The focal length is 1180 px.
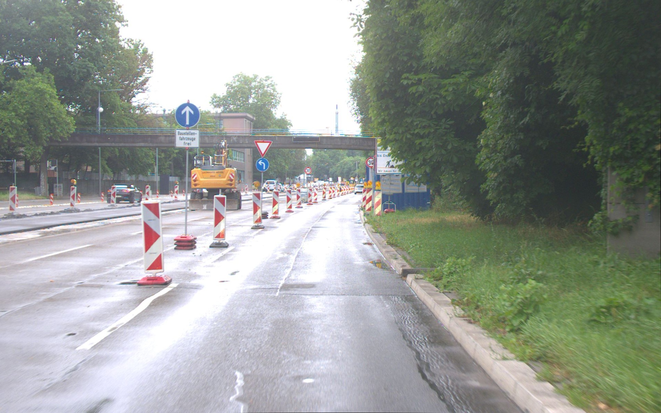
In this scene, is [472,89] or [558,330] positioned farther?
[472,89]

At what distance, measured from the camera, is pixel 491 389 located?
8826 mm

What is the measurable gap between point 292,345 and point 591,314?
2772 millimetres

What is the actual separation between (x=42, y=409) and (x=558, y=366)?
3.85 metres

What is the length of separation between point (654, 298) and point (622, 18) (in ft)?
21.2

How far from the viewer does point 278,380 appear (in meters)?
9.13

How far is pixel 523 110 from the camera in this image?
22230 mm

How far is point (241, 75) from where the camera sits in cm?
2801

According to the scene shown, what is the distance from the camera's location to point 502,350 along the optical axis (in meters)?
9.89

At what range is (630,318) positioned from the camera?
978cm

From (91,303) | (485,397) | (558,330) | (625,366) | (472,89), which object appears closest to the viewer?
(625,366)

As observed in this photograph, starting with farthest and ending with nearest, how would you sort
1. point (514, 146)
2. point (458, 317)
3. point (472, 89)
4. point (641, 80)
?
point (472, 89), point (514, 146), point (641, 80), point (458, 317)

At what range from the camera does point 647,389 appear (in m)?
7.01

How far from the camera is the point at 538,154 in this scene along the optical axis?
22.5 meters

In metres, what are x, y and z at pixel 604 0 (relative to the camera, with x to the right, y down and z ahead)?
(3.33, -2.42, 14.23)

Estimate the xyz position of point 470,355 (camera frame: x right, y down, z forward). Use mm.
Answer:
(1273, 1364, 10598)

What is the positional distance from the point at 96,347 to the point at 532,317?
3988 mm

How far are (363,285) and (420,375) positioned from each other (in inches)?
316

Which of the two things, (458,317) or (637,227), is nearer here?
(458,317)

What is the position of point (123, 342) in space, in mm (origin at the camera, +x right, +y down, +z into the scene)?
(-1940, 1321, 11167)

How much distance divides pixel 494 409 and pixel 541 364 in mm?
1076

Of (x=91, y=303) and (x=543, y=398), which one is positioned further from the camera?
(x=91, y=303)

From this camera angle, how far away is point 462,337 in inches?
462
